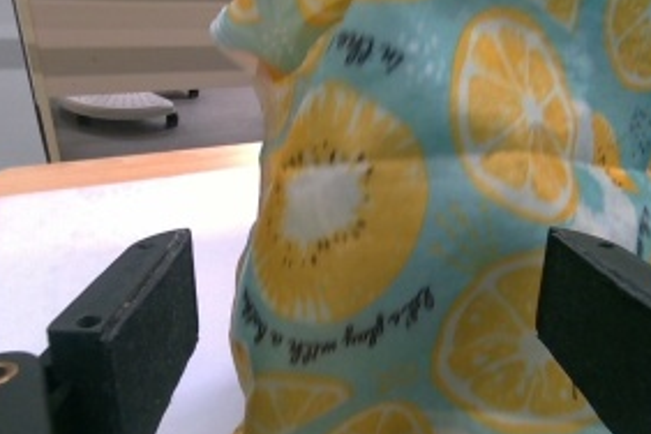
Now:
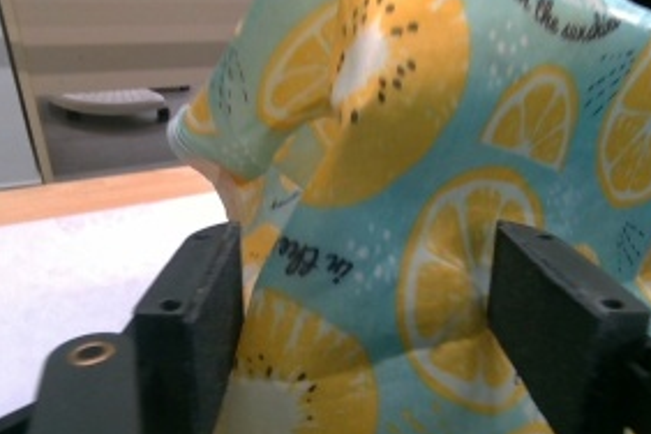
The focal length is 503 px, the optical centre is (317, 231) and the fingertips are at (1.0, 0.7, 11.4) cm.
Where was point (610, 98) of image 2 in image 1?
out of view
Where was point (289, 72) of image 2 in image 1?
out of view
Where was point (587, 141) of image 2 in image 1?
[596, 10]
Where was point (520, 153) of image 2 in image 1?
[537, 3]
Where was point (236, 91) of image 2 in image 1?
out of view
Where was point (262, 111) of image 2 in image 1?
out of view
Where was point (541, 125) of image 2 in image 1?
out of view
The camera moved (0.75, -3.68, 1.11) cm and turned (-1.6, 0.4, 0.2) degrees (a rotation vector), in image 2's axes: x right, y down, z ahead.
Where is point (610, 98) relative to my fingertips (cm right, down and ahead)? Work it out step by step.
In image 1: out of view, so can't triangulate
Estimated depth ≈ 11.2 cm
Right of the camera = (x − centre x) × depth ÷ focal length = (610 − 317) × 11.2 ÷ 503 = 6.5 cm
Down from the camera = (y − centre y) × depth ÷ focal length = (98 − 231) × 11.2 ÷ 503 = -3.0 cm
From the fingertips = (right, down, depth) − fingertips = (6.5, -3.0, 11.2) − (1.0, 0.7, 11.4) = (5.5, -3.7, -0.2) cm
If I closed now, would that point be between the fingertips? no
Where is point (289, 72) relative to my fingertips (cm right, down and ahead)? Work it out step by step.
In image 1: out of view, so can't triangulate
Estimated depth ≈ 11.0 cm
Right of the camera = (x − centre x) × depth ÷ focal length = (289 − 317) × 11.0 ÷ 503 = -0.6 cm
Down from the camera = (y − centre y) × depth ÷ focal length = (72 − 231) × 11.0 ÷ 503 = -3.5 cm
From the fingertips = (right, down, depth) − fingertips = (-0.6, -3.5, 11.0) − (1.0, 0.7, 11.4) = (-1.6, -4.2, -0.4) cm
If I closed now, would that point be between the fingertips? no
